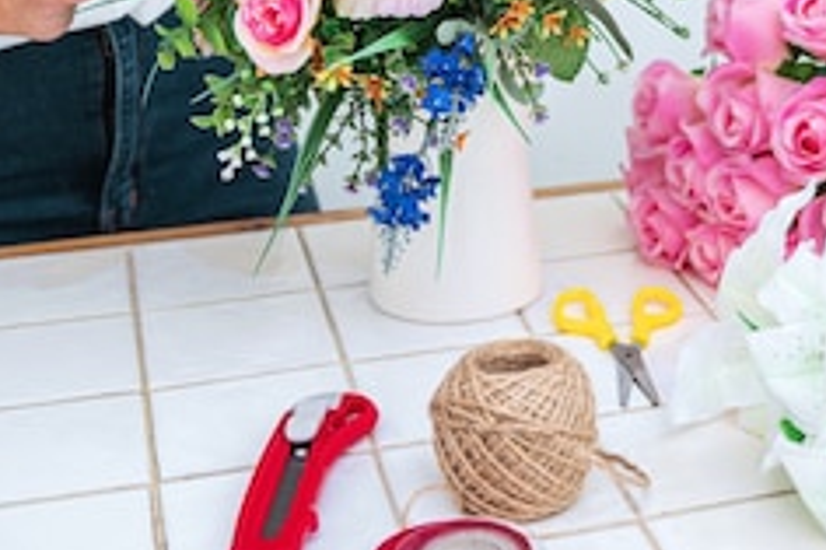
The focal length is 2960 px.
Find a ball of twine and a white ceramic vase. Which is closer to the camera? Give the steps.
Ball of twine: at (519, 432), depth ≈ 142.6 cm
White ceramic vase: at (470, 236), depth ≈ 166.4 cm
Comparison: 142.6 < 166.4
Closer to the camera: ball of twine
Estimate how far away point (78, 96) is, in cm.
194.8
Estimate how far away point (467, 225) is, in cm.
166.2
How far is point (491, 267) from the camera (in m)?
1.672
